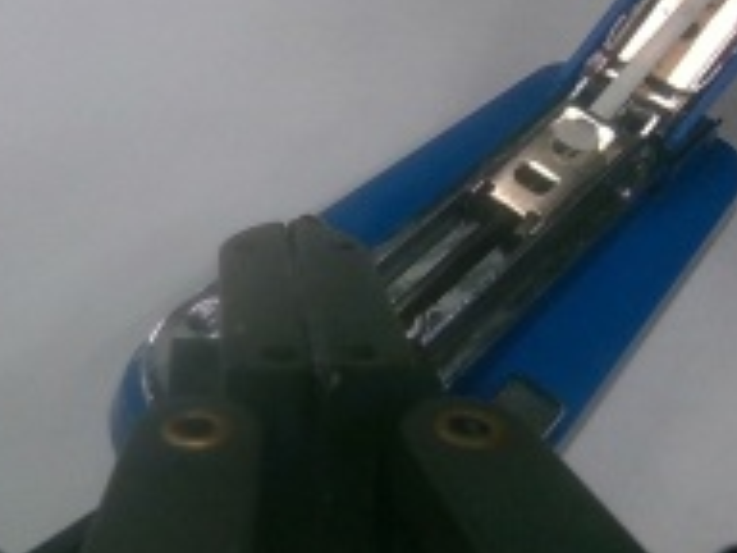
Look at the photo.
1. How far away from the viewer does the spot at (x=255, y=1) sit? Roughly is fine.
The range from the camera to the spot at (x=255, y=1) is 21 centimetres.
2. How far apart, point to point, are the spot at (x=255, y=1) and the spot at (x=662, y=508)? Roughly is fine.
From the spot at (x=255, y=1) to the spot at (x=662, y=508) it is 15 centimetres.
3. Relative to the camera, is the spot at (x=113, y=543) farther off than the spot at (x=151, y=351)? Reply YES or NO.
NO.
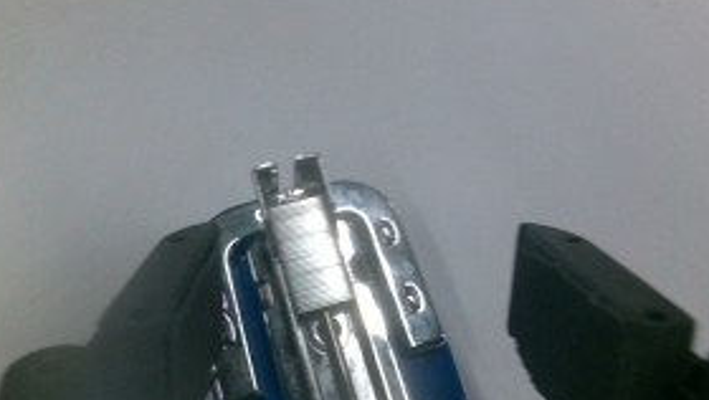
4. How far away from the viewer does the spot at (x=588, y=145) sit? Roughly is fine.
The range from the camera to the spot at (x=588, y=145) is 17 centimetres.
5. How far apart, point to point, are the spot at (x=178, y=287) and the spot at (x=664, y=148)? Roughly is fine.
From the spot at (x=178, y=287) to the spot at (x=664, y=148) it is 15 centimetres.
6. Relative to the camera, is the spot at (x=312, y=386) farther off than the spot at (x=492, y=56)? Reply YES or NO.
NO.
